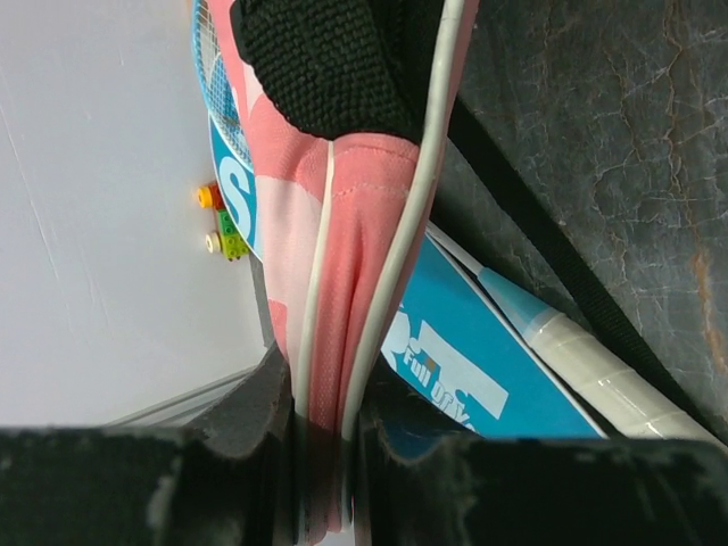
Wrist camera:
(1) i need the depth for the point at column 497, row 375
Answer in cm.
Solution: 31.3
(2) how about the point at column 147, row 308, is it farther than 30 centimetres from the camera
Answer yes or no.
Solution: yes
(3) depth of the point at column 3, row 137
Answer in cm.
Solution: 50.7
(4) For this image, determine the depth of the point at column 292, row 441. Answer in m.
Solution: 0.087
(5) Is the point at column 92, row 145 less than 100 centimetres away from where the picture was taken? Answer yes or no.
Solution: yes
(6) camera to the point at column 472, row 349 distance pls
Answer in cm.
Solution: 32.5
